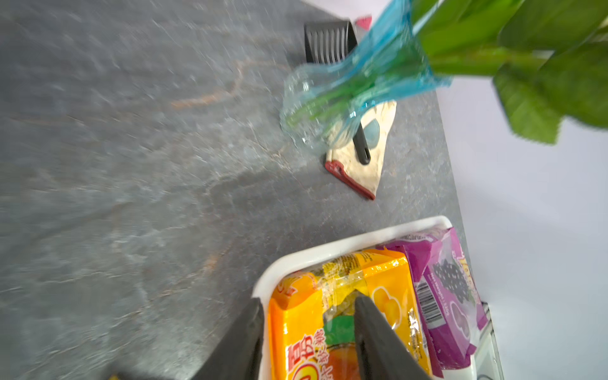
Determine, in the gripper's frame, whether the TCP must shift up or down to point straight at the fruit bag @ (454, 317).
Down.

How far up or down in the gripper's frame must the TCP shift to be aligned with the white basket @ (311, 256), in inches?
2 in down.

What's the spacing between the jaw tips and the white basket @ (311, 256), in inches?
4 in.

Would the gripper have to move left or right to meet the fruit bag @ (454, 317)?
Right.

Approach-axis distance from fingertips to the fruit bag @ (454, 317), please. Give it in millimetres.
85 mm.

